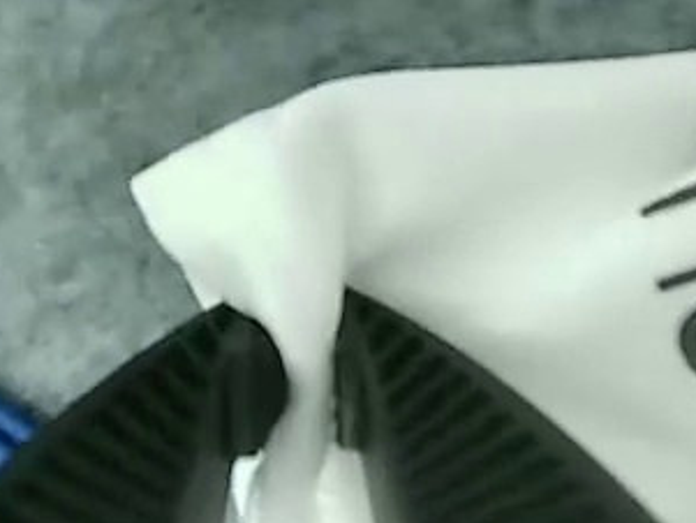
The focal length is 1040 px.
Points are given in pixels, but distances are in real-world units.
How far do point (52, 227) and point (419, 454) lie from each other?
0.052m

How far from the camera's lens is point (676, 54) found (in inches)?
4.36

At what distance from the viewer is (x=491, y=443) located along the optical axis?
0.101 m

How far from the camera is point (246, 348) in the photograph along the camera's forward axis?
0.375 feet

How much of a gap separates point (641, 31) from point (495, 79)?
17 mm

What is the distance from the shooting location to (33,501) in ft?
0.311

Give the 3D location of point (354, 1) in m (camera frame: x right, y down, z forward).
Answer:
(0.001, -0.029, 0.112)

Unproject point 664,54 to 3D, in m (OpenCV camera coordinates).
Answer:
(0.034, -0.022, 0.111)

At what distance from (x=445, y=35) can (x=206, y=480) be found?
0.173 ft

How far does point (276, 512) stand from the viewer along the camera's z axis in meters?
0.126

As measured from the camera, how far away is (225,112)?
11.7 centimetres

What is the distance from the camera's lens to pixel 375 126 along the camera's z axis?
0.364ft

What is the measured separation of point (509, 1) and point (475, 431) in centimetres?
4.6

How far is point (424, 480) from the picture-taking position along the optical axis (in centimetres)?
9.9

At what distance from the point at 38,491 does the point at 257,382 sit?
1.12 inches

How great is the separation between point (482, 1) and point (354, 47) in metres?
0.015

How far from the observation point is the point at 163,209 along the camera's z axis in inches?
4.62

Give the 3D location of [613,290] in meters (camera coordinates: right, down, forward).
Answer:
(0.029, 0.003, 0.117)
